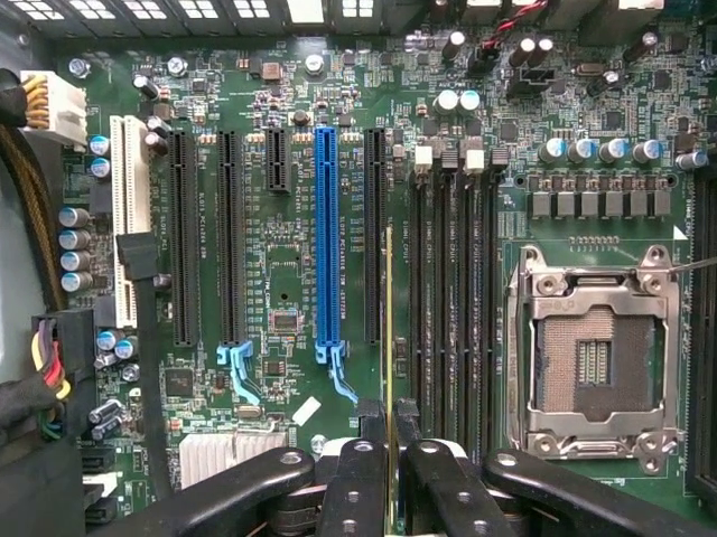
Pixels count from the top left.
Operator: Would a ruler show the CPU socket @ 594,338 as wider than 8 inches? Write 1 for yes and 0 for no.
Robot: 0
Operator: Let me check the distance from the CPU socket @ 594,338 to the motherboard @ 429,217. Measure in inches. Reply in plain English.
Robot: The segment joining the CPU socket @ 594,338 and the motherboard @ 429,217 has a length of 3.5 inches.
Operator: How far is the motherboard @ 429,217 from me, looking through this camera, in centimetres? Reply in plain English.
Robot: Relative to the camera, the motherboard @ 429,217 sits at a depth of 19.1 centimetres.
